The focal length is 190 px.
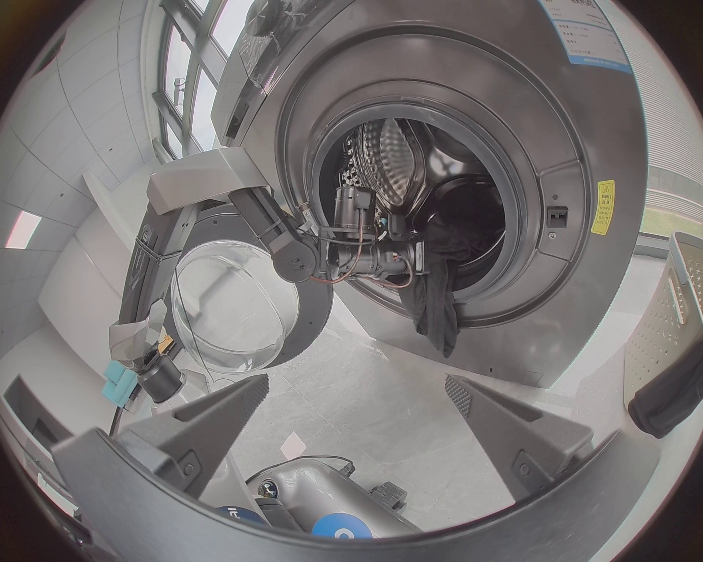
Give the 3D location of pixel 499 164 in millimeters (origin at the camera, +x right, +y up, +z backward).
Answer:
(133, 105, -128)

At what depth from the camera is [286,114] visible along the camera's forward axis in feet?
0.668

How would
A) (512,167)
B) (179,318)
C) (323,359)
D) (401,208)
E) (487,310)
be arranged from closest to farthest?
(512,167) < (487,310) < (179,318) < (401,208) < (323,359)

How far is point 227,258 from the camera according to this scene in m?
0.338

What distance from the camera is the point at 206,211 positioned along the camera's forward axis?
0.951 feet

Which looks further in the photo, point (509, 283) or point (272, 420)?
point (272, 420)

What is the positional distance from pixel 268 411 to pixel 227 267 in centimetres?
64.5

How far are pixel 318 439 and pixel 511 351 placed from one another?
0.575 metres

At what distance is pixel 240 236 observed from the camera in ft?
1.072

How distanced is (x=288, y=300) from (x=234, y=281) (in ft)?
0.412

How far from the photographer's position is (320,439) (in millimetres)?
472

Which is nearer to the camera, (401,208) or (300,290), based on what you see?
(300,290)

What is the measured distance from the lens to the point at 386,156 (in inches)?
18.39

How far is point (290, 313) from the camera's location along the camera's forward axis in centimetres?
43.2

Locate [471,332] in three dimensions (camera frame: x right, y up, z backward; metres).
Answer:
(0.244, -0.106, -0.347)

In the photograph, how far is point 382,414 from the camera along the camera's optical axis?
45.1 centimetres

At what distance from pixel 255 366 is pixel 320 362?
322 millimetres

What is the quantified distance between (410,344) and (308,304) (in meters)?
0.313

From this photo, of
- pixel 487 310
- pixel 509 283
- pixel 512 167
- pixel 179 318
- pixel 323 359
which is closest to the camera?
pixel 512 167

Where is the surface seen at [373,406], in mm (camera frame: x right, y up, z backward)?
(60, -361, -484)

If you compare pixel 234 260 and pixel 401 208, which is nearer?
pixel 234 260

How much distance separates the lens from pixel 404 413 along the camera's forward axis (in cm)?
42.7

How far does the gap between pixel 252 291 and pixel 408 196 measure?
481 millimetres
